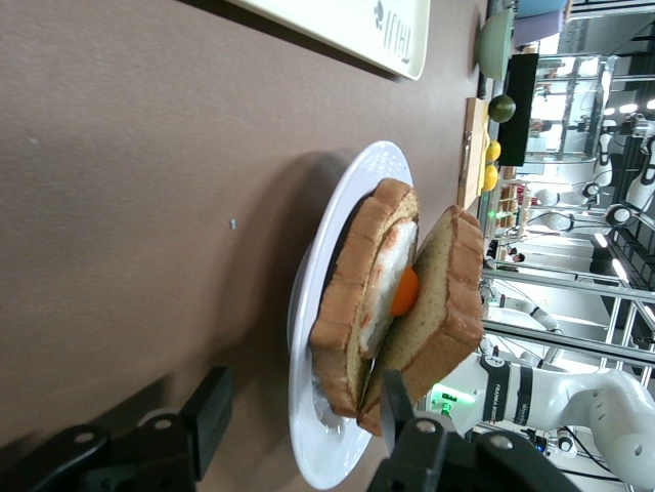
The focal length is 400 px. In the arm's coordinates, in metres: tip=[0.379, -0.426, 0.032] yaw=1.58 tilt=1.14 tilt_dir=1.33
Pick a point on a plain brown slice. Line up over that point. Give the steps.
Plain brown slice: at (342, 371)
Going straight down, the gripper lands at: (291, 396)
Offset right in the picture ~ 0.038 m
Offset up in the picture ~ -0.010 m, ignoring height (the point only appears above the landing spot because of the viewpoint)
Picture right, in the arm's axes = (cos(yaw), sin(yaw)) = (cos(1.58), sin(1.58)) = (-0.009, 1.000)
Picture up, in the arm's axes = (-sin(yaw), cos(yaw)) = (-1.000, -0.009)
Move = offset right * picture right + offset up * picture up = 0.038 * (-0.009, 1.000) + (-0.010) * (-1.000, -0.009) = (0.010, 0.038) m
Goal = tip + move = (0.379, -0.426) + (0.010, 0.038) = (0.389, -0.388) m
Length of the move = sqrt(0.010**2 + 0.038**2) = 0.039 m
Lined up before moving (within 0.02 m)? 0.039 >= 0.02, so no
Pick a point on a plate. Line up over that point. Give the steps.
Plate: at (329, 441)
Going straight down, the gripper lands at: (291, 396)
Offset right in the picture ~ 0.047 m
Offset up in the picture ~ -0.067 m
Picture right, in the arm's axes = (cos(yaw), sin(yaw)) = (cos(1.58), sin(1.58)) = (-0.009, 1.000)
Picture up, in the arm's axes = (-sin(yaw), cos(yaw)) = (-1.000, -0.009)
Move = offset right * picture right + offset up * picture up = 0.047 * (-0.009, 1.000) + (-0.067) * (-1.000, -0.009) = (0.067, 0.048) m
Goal = tip + move = (0.379, -0.426) + (0.067, 0.048) = (0.446, -0.378) m
Length of the move = sqrt(0.067**2 + 0.048**2) = 0.082 m
Lined up before moving (within 0.02 m)? 0.082 >= 0.02, so no
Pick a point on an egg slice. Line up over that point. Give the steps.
Egg slice: at (396, 251)
Going straight down, the gripper lands at: (291, 396)
Offset right in the picture ~ 0.092 m
Offset up in the picture ~ 0.038 m
Picture right, in the arm's axes = (cos(yaw), sin(yaw)) = (cos(1.58), sin(1.58)) = (-0.009, 1.000)
Picture up, in the arm's axes = (-sin(yaw), cos(yaw)) = (-1.000, -0.009)
Move = offset right * picture right + offset up * picture up = 0.092 * (-0.009, 1.000) + 0.038 * (-1.000, -0.009) = (-0.039, 0.092) m
Goal = tip + move = (0.379, -0.426) + (-0.039, 0.092) = (0.340, -0.334) m
Length of the move = sqrt((-0.039)**2 + 0.092**2) = 0.100 m
Lined up before moving (within 0.02 m)? 0.100 >= 0.02, so no
